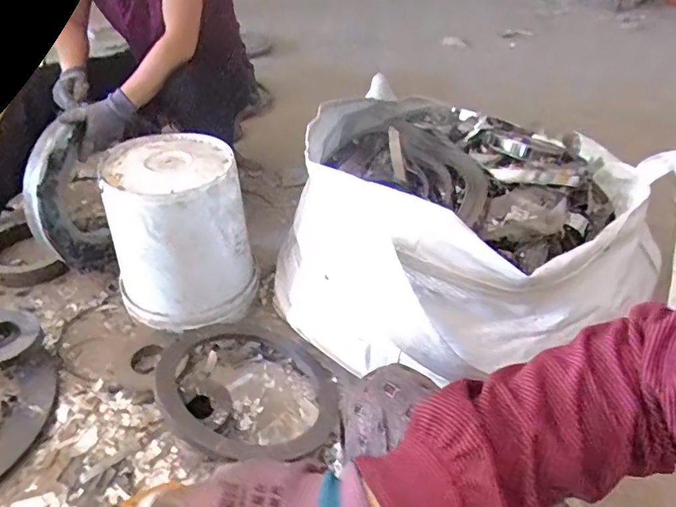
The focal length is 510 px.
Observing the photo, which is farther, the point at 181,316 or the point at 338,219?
the point at 181,316

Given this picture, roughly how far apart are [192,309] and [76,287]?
0.365 meters

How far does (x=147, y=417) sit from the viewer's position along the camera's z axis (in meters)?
0.993

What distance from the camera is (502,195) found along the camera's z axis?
0.897 m

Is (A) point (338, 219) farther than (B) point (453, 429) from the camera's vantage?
Yes

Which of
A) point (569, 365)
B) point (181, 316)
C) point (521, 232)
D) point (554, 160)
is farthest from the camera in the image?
point (181, 316)

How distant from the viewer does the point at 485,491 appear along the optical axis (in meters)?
0.254

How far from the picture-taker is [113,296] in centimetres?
125.4

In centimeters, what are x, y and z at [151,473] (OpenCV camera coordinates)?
(-33.5, 39.4, 91.1)

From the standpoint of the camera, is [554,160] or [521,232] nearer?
[521,232]

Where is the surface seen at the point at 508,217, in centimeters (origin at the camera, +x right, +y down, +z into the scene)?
(29.1, -6.1, 86.9)

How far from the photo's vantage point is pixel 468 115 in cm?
120.8

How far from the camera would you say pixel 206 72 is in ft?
4.776

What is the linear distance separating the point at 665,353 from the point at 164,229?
88.1cm

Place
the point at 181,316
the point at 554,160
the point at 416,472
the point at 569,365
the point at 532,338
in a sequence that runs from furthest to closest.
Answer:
1. the point at 181,316
2. the point at 554,160
3. the point at 532,338
4. the point at 569,365
5. the point at 416,472

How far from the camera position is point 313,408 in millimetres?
1021

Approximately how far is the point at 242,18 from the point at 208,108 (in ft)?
3.999

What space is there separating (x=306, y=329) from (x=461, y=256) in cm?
50.0

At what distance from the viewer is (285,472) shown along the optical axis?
27.8 centimetres

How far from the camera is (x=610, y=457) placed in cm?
29.0

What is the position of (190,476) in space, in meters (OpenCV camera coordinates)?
(-0.271, 0.411, 0.936)

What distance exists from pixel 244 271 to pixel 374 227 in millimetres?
478

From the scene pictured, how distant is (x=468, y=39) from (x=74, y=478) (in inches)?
95.60
